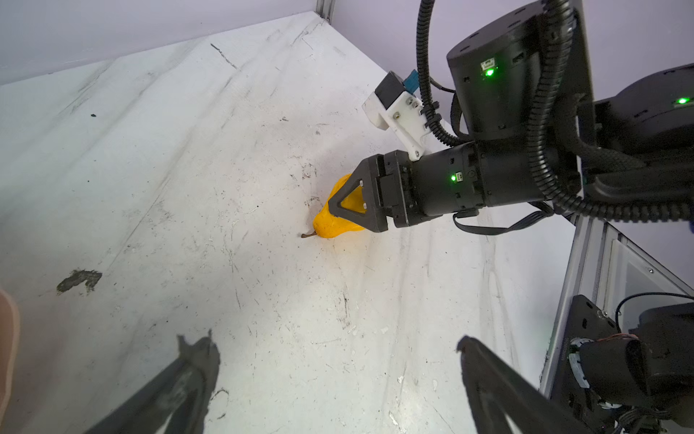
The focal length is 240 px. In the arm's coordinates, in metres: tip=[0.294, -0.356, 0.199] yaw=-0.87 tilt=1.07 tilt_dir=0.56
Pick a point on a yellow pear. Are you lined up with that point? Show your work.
Yellow pear: pixel (328, 227)
Going straight down, the gripper lands at: (299, 371)
Error right in the picture ≈ 0.019 m
Error up in the picture ≈ 0.139 m
Picture right, in the arm's axes = (cos(yaw), sin(yaw)) = (cos(-0.87), sin(-0.87)) = (0.645, -0.764)
Picture up, in the arm's axes = (-sin(yaw), cos(yaw)) = (0.764, 0.645)
Move = error right × picture right + error up × picture up = 0.019 × (0.645, -0.764) + 0.139 × (0.764, 0.645) = (0.118, 0.075) m
New position = tip + move = (0.294, -0.356) + (0.118, 0.075) = (0.412, -0.281) m
Length of the move = √(0.118² + 0.075²) = 0.140 m
Lined up (within 0.02 m)? 0.140 ≥ 0.02, so no
